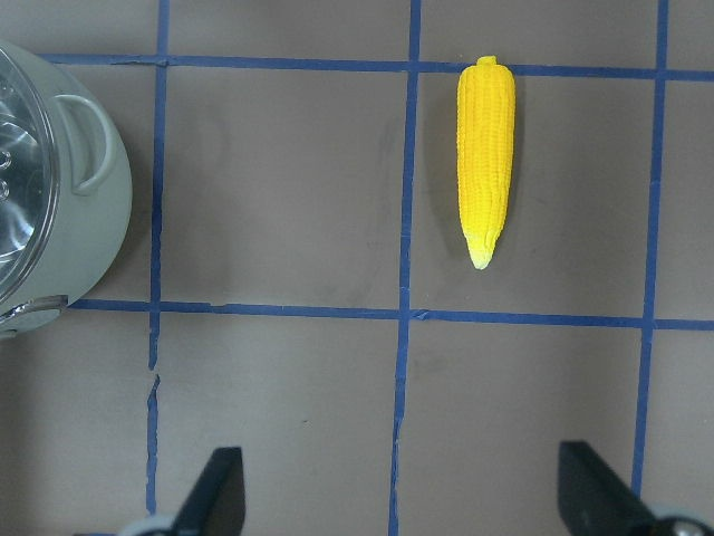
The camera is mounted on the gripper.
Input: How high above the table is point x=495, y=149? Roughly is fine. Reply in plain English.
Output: It's 44 mm up.
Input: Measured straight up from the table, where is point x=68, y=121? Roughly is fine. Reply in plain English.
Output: Its height is 118 mm.
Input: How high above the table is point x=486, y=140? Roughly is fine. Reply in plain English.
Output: Its height is 44 mm.
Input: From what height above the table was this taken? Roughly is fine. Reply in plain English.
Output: The camera is at 505 mm.
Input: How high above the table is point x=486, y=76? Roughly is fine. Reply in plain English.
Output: Its height is 42 mm.
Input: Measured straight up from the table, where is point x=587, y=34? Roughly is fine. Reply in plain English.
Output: It's 0 mm up.
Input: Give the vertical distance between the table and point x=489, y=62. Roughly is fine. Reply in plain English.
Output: Its height is 32 mm.
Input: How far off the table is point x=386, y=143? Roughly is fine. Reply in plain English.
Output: Its height is 0 mm.
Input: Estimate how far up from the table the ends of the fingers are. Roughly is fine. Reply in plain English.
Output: I'd estimate 348 mm.
